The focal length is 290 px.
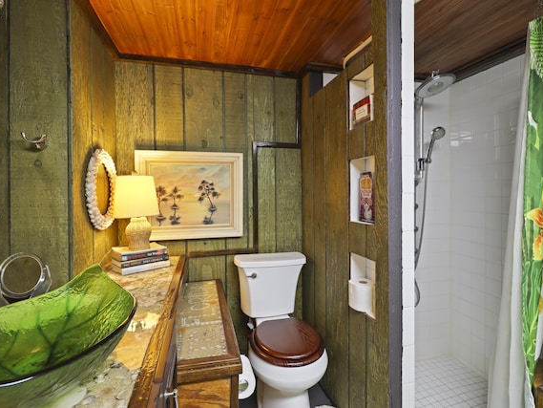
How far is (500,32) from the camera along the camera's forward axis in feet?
5.35

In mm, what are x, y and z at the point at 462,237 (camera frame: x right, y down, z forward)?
(1477, 258, 2230)

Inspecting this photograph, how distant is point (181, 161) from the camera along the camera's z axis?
2099mm

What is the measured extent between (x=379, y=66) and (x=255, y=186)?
1248 mm

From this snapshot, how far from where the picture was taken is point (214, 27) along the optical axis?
5.54 ft

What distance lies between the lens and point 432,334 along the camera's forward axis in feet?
7.62

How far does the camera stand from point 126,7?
1524mm

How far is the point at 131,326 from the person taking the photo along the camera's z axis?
92 cm

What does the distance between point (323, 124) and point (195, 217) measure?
3.65 ft

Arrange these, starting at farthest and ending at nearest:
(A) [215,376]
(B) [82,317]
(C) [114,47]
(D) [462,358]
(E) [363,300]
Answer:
(D) [462,358] > (C) [114,47] > (E) [363,300] > (A) [215,376] > (B) [82,317]

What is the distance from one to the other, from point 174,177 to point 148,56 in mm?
841

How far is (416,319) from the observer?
7.51 ft

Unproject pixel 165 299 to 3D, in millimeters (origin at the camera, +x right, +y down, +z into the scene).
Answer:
(-424, 383, 1193)

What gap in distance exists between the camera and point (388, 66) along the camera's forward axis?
3.94 ft

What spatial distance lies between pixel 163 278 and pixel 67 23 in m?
1.19

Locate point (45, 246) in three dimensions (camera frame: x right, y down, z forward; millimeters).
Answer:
(-916, 170, 1220)

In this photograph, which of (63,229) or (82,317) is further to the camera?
(63,229)

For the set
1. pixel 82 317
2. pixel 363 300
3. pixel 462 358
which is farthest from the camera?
pixel 462 358

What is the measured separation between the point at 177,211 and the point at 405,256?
1527 millimetres

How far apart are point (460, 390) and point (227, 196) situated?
6.88 ft

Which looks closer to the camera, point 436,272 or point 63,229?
point 63,229

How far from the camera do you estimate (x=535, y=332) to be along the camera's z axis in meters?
1.13

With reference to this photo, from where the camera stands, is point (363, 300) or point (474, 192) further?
point (474, 192)
